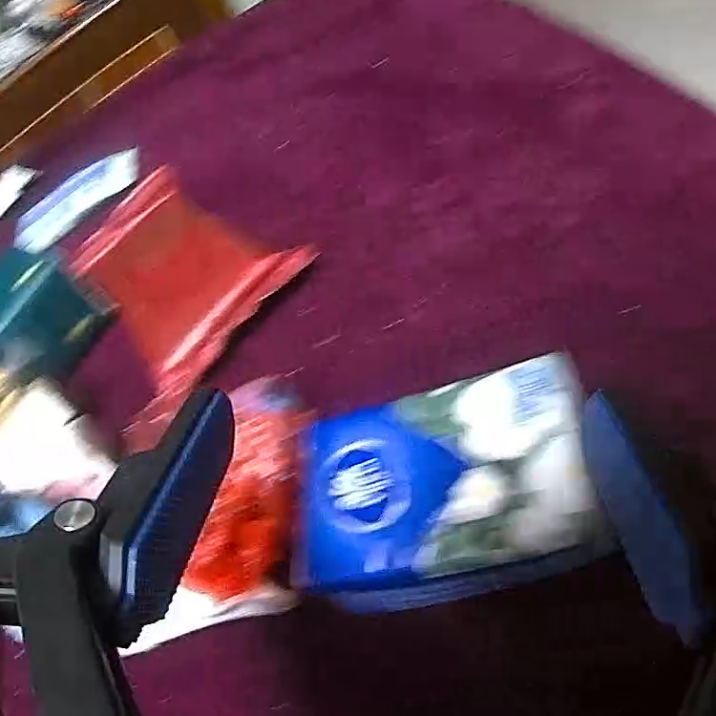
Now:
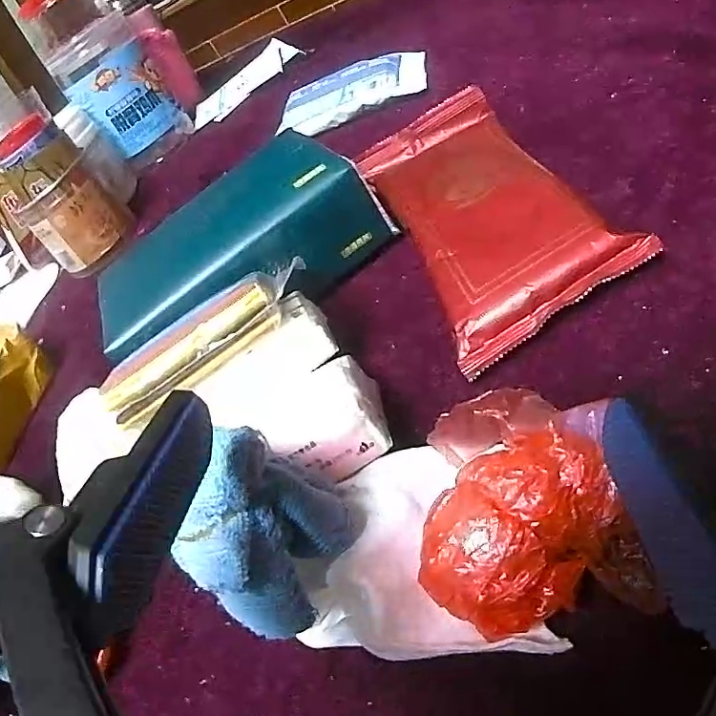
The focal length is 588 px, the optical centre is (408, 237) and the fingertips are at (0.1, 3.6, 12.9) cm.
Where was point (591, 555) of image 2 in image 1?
[277, 511]
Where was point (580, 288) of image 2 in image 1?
[248, 307]
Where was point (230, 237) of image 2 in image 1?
out of view
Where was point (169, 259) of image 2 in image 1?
out of view
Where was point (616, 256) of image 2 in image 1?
[272, 274]
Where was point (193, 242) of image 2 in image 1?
out of view
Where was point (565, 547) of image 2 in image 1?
[245, 507]
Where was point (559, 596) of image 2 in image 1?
[260, 551]
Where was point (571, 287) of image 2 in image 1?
[241, 309]
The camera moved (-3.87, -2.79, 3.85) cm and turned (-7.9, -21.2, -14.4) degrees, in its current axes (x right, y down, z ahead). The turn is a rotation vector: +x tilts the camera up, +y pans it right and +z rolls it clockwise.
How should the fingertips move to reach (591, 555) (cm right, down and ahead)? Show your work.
In image 1: (277, 511)
Lens distortion: too large to triangulate
Depth by eye ≈ 12.2 cm
Right of the camera ≈ 4.4 cm
Down from the camera ≈ 7.7 cm
Offset = (right, down, depth) − fingertips = (4.4, 7.7, 12.2) − (0.1, 3.6, 12.9) = (4.3, 4.1, -0.7) cm
Would the fingertips close on that exact spot? no
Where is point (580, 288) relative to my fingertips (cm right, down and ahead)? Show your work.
In image 1: (248, 307)
Lens distortion: too large to triangulate
Depth by eye ≈ 19.9 cm
Right of the camera ≈ 6.0 cm
Down from the camera ≈ 1.8 cm
Offset = (right, down, depth) − fingertips = (6.0, 1.8, 19.9) − (0.1, 3.6, 12.9) = (5.9, -1.8, 7.0) cm
Would the fingertips close on that exact spot? no
